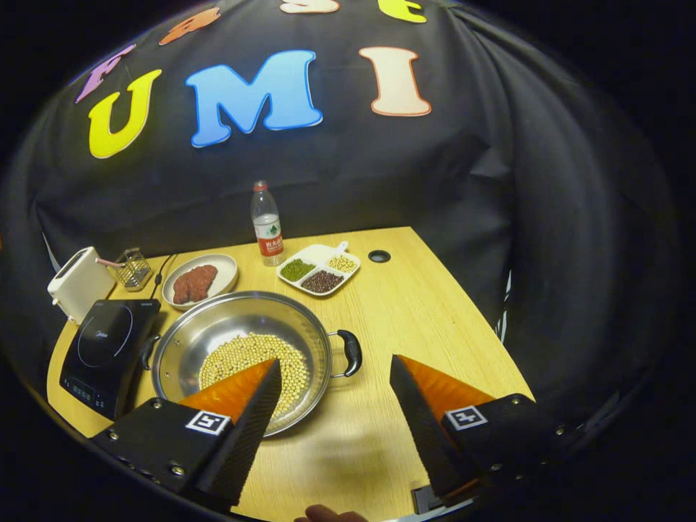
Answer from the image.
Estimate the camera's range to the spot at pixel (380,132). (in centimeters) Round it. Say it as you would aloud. Fifty-two centimetres
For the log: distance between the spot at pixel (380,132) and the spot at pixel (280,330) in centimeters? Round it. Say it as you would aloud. Fifty-seven centimetres
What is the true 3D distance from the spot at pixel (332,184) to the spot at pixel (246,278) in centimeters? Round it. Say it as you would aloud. Thirty-six centimetres
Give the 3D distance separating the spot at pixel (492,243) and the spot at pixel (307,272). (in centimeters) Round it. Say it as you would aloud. Fifty-eight centimetres
